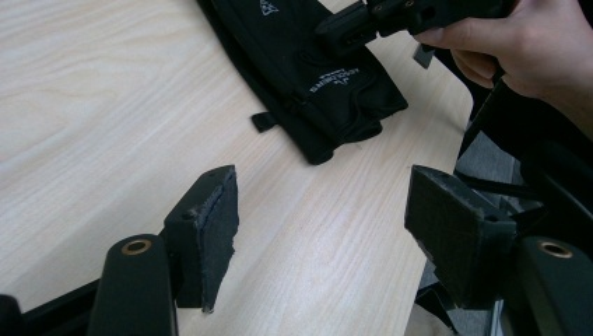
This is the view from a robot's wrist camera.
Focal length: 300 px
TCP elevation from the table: 3 inches.
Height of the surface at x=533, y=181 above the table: 1 inch.
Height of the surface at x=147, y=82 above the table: 0 inches.
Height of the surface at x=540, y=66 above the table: 4 inches.
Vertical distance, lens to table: 7 inches.
